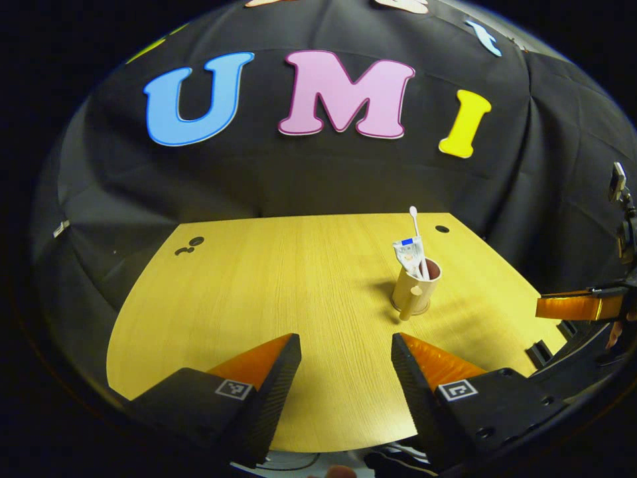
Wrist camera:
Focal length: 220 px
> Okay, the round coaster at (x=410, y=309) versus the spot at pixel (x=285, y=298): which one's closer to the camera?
Measured from the camera, the closer of the round coaster at (x=410, y=309) and the spot at pixel (x=285, y=298) is the round coaster at (x=410, y=309).
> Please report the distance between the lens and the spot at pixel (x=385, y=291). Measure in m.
Seen from the camera, the spot at pixel (x=385, y=291) lies at a depth of 0.419 m.
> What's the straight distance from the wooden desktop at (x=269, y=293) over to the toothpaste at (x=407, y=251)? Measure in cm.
The straight-line distance between the wooden desktop at (x=269, y=293) and the toothpaste at (x=407, y=251) is 29.1 cm.
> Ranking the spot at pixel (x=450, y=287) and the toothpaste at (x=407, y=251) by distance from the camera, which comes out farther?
Given the spot at pixel (x=450, y=287) and the toothpaste at (x=407, y=251), the farther one from the lens is the spot at pixel (x=450, y=287).
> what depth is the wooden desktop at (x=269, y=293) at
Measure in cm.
The depth of the wooden desktop at (x=269, y=293) is 42.5 cm.
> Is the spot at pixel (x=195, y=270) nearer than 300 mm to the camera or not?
no
